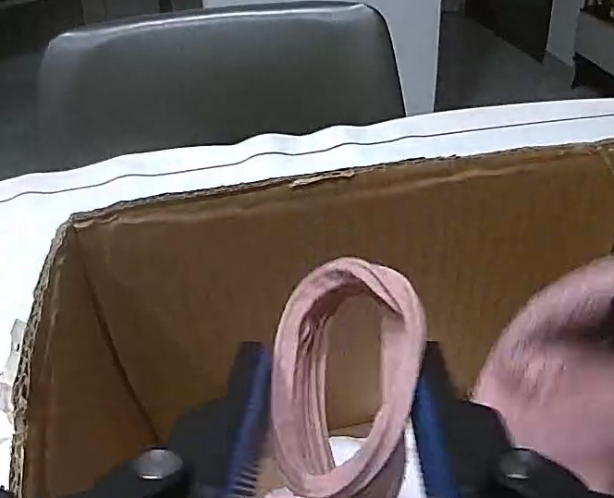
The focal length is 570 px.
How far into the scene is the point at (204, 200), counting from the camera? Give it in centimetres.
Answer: 18.1 centimeters
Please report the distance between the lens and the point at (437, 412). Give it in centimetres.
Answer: 9.6 centimeters
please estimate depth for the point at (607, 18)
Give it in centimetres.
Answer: 198.7 centimeters
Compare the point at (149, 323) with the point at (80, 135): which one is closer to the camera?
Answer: the point at (149, 323)
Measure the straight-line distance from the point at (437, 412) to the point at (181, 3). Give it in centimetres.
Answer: 125.3 centimeters
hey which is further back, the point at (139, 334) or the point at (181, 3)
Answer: the point at (181, 3)
